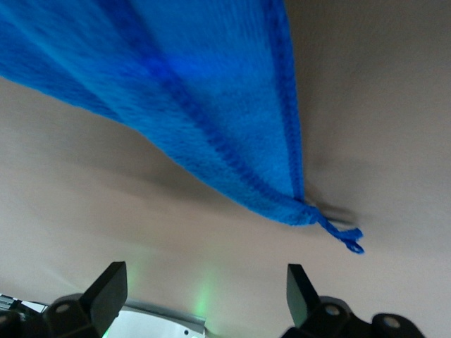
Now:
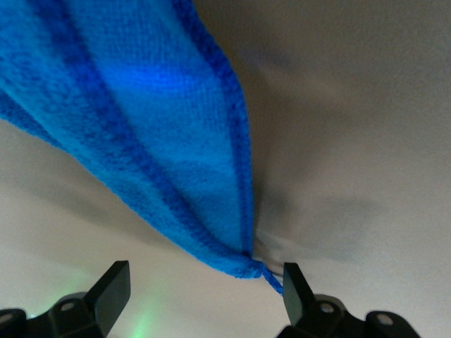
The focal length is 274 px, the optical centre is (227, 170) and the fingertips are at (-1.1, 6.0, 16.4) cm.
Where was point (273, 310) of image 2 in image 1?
[332, 261]
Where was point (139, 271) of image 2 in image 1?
[195, 238]
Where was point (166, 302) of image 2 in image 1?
[224, 266]
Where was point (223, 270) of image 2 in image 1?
[277, 218]
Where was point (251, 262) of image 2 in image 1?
[304, 207]
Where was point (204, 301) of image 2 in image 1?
[261, 259]
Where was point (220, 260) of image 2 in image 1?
[273, 207]
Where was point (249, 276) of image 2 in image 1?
[304, 222]
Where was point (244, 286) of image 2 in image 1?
[300, 235]
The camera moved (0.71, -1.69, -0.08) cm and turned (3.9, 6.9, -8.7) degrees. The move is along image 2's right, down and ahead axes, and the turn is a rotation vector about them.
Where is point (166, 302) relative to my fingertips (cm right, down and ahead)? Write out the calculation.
Match in image 1: (224, 266)
Lens distortion: small, but there's too little parallax to triangulate reliably
Depth by eye ≈ 24.3 cm
Right of the camera ≈ -5.4 cm
Down from the camera ≈ 11.9 cm
Offset = (right, down, depth) − fingertips = (-5.4, 11.9, 24.3) − (-1.1, 6.0, 16.4) = (-4.3, 5.9, 7.9) cm
Between the fingers? no
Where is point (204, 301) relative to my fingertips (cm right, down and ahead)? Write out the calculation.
Match in image 1: (261, 259)
Lens distortion: small
Without the rotation = (261, 259) rotated by (-3.9, -6.9, 8.7) degrees = (213, 281)
Disparity in y = 281 − 301 = -20 px
Pixels from centre = 281 − 170 = 111 px
Depth = (focal length × move down − pixels from centre × move ahead) / disparity = (274 × (-1.69) − 111 × (-0.08)) / (-20) = (-463.06 − (-8.88)) / (-20) = -454.18 / (-20) = 22.7 cm
Right of the camera = (x − centre x) × depth / focal length = (204 − 227) × 22.7 / 274 = -1.9 cm
Down from the camera = (y − centre y) × depth / focal length = (301 − 170) × 22.7 / 274 = 10.9 cm
Offset = (right, down, depth) − fingertips = (-1.9, 10.9, 22.7) − (-1.1, 6.0, 16.4) = (-0.8, 4.9, 6.3) cm
Between the fingers? no
